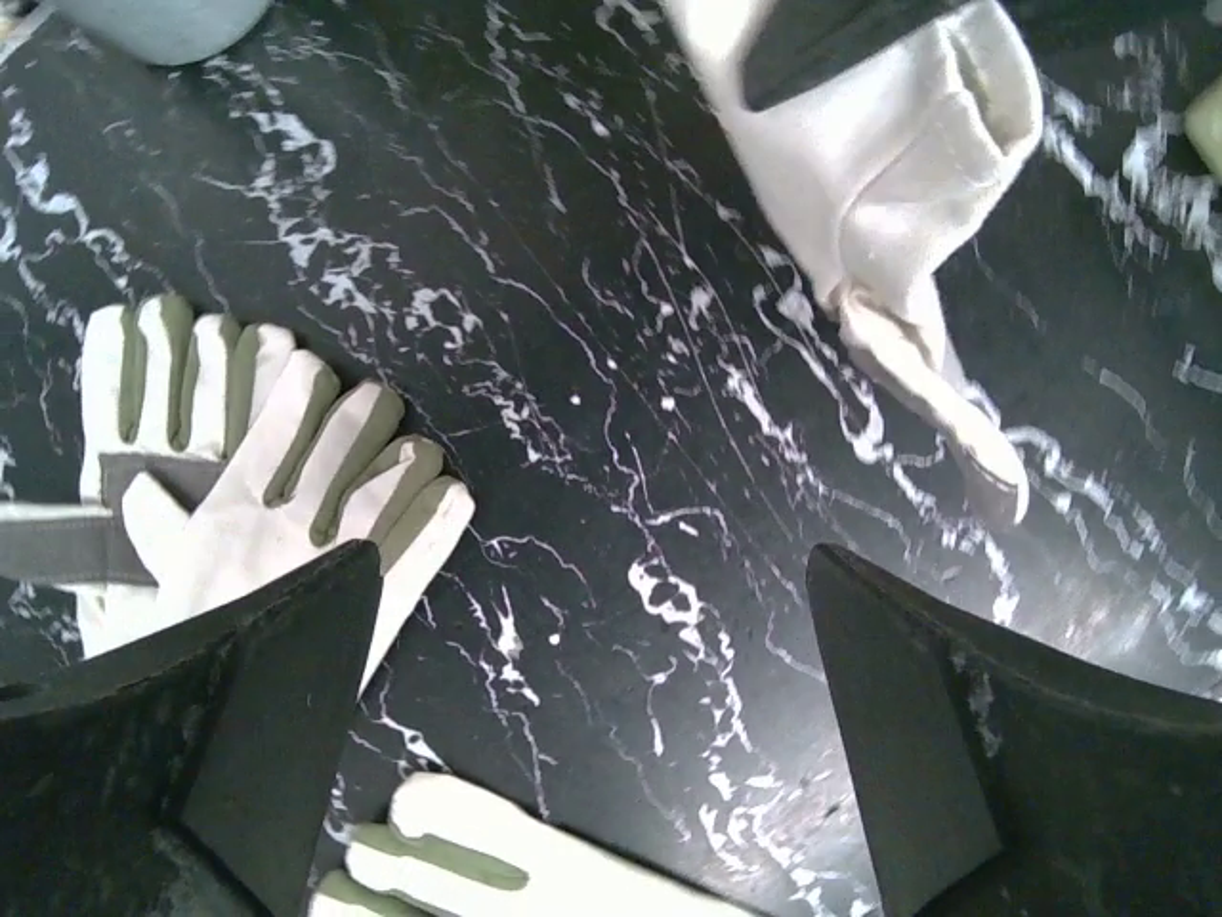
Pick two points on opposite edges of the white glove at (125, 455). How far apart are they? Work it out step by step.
True size ≈ 17.8 cm
Endpoints: (55, 587), (199, 317)
Size in the image = √((199 - 55)² + (587 - 317)²) = 306 px
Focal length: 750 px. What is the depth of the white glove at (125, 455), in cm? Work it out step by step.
Depth = focal length · true size / size in the image = 750 · 17.8 / 306 = 43.6 cm
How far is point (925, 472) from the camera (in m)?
0.363
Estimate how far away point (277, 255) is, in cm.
43.4
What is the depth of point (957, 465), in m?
0.361
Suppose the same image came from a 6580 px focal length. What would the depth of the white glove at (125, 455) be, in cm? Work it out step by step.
Depth = focal length · true size / size in the image = 6580 · 17.8 / 306 = 382.8 cm
